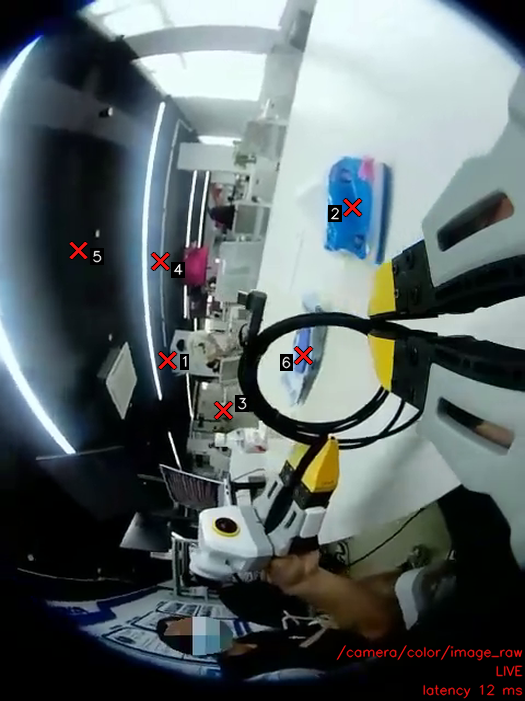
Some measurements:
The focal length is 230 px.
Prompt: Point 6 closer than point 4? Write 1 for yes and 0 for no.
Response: 1

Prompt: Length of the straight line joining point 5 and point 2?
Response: 3.02m

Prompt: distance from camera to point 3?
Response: 5.16m

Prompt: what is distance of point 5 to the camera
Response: 1.98m

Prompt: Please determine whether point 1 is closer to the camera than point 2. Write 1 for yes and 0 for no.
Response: 0

